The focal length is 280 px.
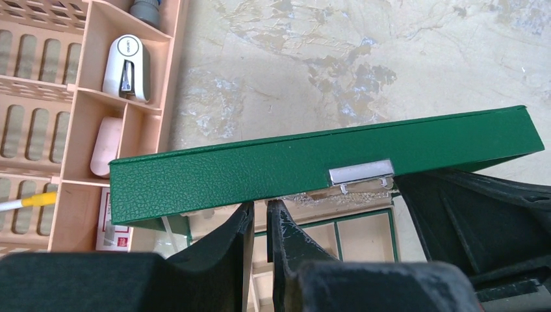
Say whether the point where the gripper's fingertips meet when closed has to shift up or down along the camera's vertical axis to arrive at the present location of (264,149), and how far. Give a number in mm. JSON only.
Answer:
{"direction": "up", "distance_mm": 30}

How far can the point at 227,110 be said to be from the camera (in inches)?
13.61

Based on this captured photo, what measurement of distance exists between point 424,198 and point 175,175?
144mm

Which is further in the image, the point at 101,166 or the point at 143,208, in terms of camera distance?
the point at 101,166

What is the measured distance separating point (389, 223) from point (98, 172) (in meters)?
0.310

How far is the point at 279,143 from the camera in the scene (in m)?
0.136

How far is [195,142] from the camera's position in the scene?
33.8 cm

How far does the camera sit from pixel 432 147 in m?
0.147

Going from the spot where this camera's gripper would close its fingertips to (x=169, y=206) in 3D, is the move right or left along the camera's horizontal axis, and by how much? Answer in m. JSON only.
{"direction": "left", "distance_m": 0.040}

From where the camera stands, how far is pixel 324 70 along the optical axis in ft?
1.213

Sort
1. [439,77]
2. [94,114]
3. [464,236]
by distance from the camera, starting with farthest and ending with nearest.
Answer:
[439,77], [94,114], [464,236]

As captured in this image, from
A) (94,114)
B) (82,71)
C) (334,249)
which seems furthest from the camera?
(334,249)

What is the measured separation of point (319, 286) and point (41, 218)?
38.5 cm

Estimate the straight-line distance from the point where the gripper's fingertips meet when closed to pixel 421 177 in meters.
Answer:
0.099

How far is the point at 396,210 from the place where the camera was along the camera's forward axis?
0.379m

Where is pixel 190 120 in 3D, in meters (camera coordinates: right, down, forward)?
(-0.109, -0.046, 0.338)

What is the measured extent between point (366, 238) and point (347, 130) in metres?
0.223

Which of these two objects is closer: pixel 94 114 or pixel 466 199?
pixel 466 199

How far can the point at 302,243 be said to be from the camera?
8.7 centimetres

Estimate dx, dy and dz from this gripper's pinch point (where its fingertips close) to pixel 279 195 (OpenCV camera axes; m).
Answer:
(0.007, -0.008, -0.019)

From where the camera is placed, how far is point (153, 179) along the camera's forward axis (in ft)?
0.408

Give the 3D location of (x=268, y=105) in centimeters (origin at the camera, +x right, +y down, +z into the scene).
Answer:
(-1.5, -6.7, 35.5)

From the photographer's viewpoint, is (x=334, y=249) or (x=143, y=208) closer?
(x=143, y=208)

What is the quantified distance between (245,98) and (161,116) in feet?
0.342

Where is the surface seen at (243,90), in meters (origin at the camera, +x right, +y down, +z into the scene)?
(-0.046, -0.085, 0.350)

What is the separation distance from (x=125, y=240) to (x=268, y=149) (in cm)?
25.4

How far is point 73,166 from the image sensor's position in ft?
0.804
